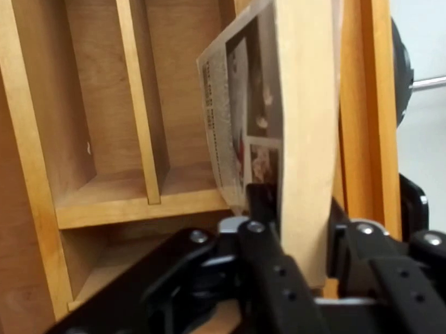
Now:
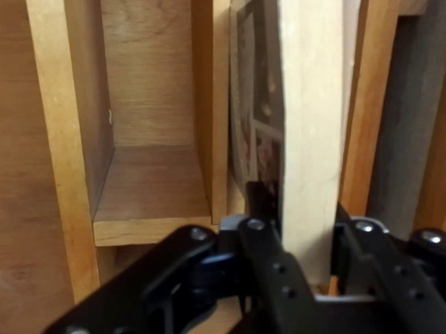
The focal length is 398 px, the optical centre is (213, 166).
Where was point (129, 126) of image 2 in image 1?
[107, 155]
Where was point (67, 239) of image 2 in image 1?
[36, 225]
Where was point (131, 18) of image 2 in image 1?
[100, 71]
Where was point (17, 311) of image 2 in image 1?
[27, 332]
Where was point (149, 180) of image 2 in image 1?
[111, 187]
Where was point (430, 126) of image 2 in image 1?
hidden
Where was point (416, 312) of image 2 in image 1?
on the gripper
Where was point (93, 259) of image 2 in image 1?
[57, 241]
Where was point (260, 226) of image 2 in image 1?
on the gripper
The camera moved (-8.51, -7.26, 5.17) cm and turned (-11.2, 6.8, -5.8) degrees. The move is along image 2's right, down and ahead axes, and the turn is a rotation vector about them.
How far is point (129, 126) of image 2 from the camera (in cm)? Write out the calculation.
Same point in image 1: (107, 155)
Lens distortion: small
With the camera's turn undone = (107, 155) rotated by (11.2, -6.8, 5.8) degrees = (56, 60)
Disparity in x = 56 - 129 = -73 px
Pixels from centre = 56 - 213 = -157 px
Depth = (focal length * move right - pixels from centre * move ahead) / disparity = (398 * (-8.51) - (-157) * 5.17) / (-73) = (-3386.98 - (-811.69)) / (-73) = -2575.29 / (-73) = 35.3 cm
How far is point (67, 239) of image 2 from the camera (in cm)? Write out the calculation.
Same point in image 1: (36, 225)
Lens distortion: small
With the camera's turn undone = (36, 225) rotated by (11.2, -6.8, 5.8) degrees = (-24, 126)
Disparity in y = 126 - 239 = -113 px
Pixels from centre = 126 - 166 = -40 px
Depth = (focal length * move down - pixels from centre * move ahead) / disparity = (398 * (-7.26) - (-40) * 5.17) / (-113) = (-2889.48 - (-206.8)) / (-113) = -2682.68 / (-113) = 23.7 cm
